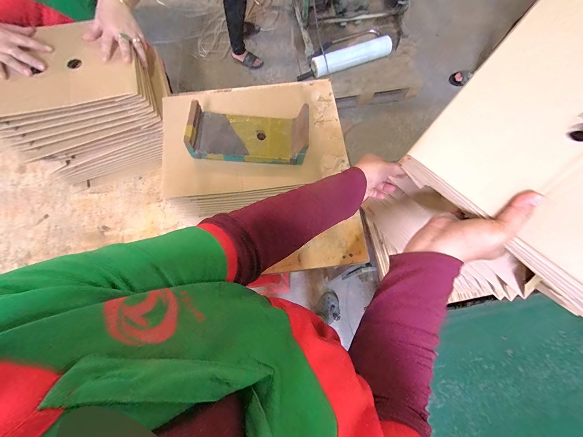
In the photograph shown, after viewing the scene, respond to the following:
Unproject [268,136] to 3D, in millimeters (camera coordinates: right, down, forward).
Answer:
(-47, -169, 517)

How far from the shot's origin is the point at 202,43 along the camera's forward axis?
6.380 feet

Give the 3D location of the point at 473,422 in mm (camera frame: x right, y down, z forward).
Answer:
(427, 480, 594)

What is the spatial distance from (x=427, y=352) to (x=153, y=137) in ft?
2.352

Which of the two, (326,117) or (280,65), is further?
(280,65)

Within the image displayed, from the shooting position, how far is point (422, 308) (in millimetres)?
300

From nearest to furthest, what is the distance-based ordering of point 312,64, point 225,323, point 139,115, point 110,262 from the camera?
1. point 110,262
2. point 225,323
3. point 139,115
4. point 312,64

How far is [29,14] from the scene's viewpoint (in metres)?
0.597

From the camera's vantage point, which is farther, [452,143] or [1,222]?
[1,222]

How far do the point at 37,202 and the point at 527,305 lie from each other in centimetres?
138.0

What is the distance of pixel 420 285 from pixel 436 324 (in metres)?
0.047

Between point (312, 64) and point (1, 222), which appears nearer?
point (1, 222)

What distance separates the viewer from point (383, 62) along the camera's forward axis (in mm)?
1750

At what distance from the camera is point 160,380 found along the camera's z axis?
0.157m

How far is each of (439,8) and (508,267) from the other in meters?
2.505

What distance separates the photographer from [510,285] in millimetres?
428

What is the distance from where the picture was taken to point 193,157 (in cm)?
50.6

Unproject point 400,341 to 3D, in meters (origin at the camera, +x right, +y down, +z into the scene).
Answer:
(0.127, 0.143, 0.294)

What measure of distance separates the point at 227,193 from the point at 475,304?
70.4 centimetres

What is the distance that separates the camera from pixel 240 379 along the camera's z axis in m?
0.186

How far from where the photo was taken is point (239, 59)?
6.242 ft

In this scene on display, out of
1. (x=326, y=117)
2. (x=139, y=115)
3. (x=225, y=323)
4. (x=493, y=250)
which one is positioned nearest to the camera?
(x=225, y=323)

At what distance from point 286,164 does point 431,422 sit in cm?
68.6
